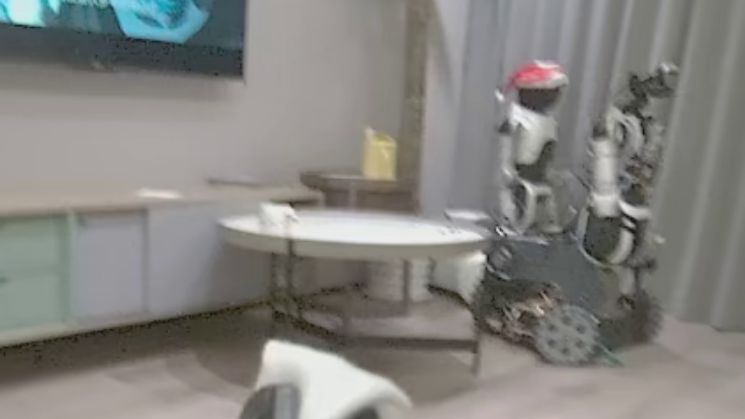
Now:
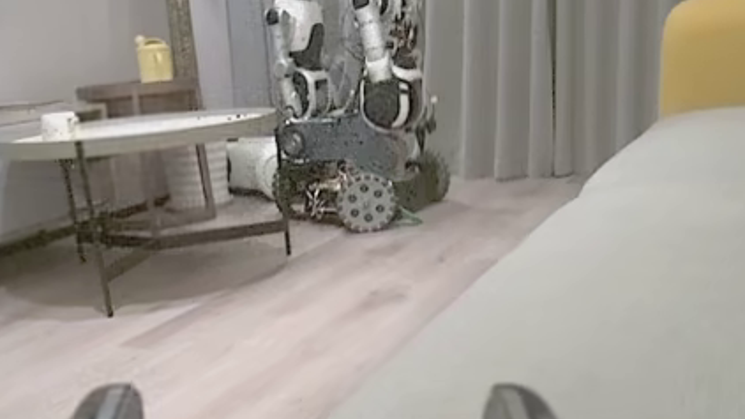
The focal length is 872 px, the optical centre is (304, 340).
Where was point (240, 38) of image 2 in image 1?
[469, 140]
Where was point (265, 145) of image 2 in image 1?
[473, 255]
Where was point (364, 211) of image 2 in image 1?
[562, 343]
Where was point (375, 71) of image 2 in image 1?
[601, 205]
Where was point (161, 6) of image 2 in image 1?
[397, 103]
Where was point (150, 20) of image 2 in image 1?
[384, 115]
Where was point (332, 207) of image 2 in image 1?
[529, 332]
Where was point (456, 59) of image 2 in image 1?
[691, 199]
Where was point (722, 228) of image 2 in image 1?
out of view
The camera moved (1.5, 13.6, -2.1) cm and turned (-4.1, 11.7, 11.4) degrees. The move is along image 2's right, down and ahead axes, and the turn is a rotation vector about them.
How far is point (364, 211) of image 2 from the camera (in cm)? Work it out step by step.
In image 1: (562, 343)
Lens distortion: small
Corrected for the turn = (562, 343) rotated by (4.1, -11.7, -11.4) degrees = (368, 250)
Parallax in y = 250 − 211 = 39 px
Pixels from centre = 250 − 340 = -90 px
Depth = (focal length × move down − pixels from centre × move ahead) ÷ parallax = (872 × 13.6 − (-90) × (-2.1)) ÷ 39 = (11859.2 − 189) ÷ 39 = 11670.2 ÷ 39 = 299.2 cm
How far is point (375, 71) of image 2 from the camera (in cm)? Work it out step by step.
In image 1: (601, 205)
Lens distortion: small
Corrected for the turn = (601, 205) rotated by (4.1, -11.7, -11.4) degrees = (380, 110)
Parallax in y = 110 − 71 = 39 px
Pixels from centre = 110 − 340 = -230 px
Depth = (focal length × move down − pixels from centre × move ahead) ÷ parallax = (872 × 13.6 − (-230) × (-2.1)) ÷ 39 = (11859.2 − 483) ÷ 39 = 11376.2 ÷ 39 = 291.7 cm
